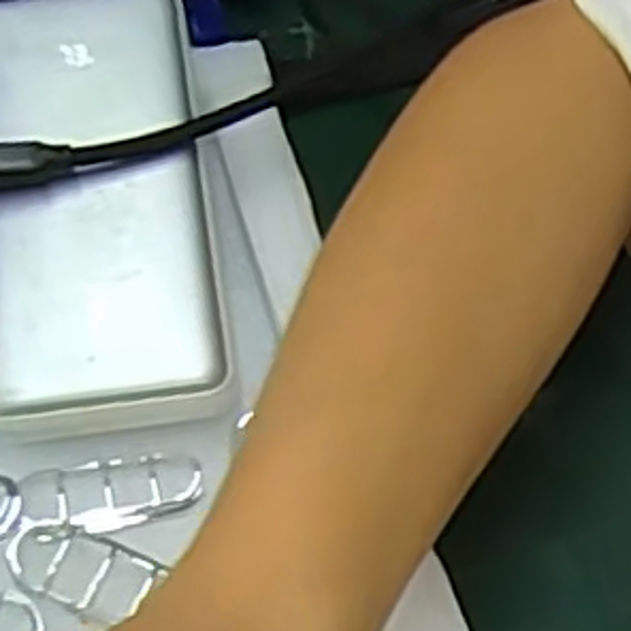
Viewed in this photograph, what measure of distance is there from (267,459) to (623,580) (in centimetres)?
13.9

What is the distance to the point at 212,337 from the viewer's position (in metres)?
0.339

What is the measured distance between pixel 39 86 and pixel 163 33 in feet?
0.140

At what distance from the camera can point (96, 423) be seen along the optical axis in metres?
0.334

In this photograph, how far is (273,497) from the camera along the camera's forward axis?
0.239 meters

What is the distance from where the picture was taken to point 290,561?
0.225m

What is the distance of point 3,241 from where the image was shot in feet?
1.135

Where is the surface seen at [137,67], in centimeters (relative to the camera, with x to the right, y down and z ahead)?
(-5.4, -7.5, 37.3)

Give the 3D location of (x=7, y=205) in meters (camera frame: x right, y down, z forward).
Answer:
(-0.089, -0.031, 0.348)

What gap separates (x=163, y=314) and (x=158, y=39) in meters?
0.095

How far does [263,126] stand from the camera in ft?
1.198

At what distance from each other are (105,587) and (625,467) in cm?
15.9

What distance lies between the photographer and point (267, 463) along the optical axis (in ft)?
0.817

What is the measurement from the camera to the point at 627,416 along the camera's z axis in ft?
1.217

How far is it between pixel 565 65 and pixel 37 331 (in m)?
0.163

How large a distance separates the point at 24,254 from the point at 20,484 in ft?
0.216

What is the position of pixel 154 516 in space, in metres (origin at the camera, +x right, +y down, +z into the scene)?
(-0.044, 0.055, 0.326)

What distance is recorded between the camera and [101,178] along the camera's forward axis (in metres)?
0.352
